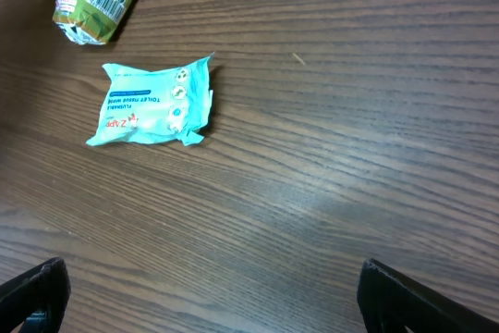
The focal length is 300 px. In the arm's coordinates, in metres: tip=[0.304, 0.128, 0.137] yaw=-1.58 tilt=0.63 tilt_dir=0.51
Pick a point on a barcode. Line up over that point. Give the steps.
Barcode: at (115, 14)
Going straight down, the gripper lands at: (276, 230)
Gap right in the image ≈ -0.153 m
Gap up in the image ≈ 0.205 m
Image right, in the arm's axes = (cos(yaw), sin(yaw)) = (cos(-1.58), sin(-1.58)) = (-0.009, -1.000)
Image up, in the arm's axes = (-sin(yaw), cos(yaw)) = (1.000, -0.009)
Move = gap right * image right + gap up * image up = -0.153 * (-0.009, -1.000) + 0.205 * (1.000, -0.009) = (0.206, 0.151) m
Target = tip + move = (0.304, 0.128) + (0.206, 0.151) = (0.510, 0.279) m
Distance to move = sqrt(0.206^2 + 0.151^2) = 0.255 m
Lined up already (within 0.02 m)? 0.255 >= 0.02, so no
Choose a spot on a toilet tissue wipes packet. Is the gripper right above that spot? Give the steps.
Toilet tissue wipes packet: at (157, 103)
Going straight down, the gripper lands at: (276, 230)
Gap right in the image ≈ -0.094 m
Gap up in the image ≈ 0.103 m
Image right, in the arm's axes = (cos(yaw), sin(yaw)) = (cos(-1.58), sin(-1.58)) = (-0.009, -1.000)
Image up, in the arm's axes = (-sin(yaw), cos(yaw)) = (1.000, -0.009)
Move = gap right * image right + gap up * image up = -0.094 * (-0.009, -1.000) + 0.103 * (1.000, -0.009) = (0.104, 0.093) m
Target = tip + move = (0.304, 0.128) + (0.104, 0.093) = (0.408, 0.221) m
Distance to move = sqrt(0.104^2 + 0.093^2) = 0.140 m
Lined up (within 0.02 m)? 0.140 >= 0.02, so no
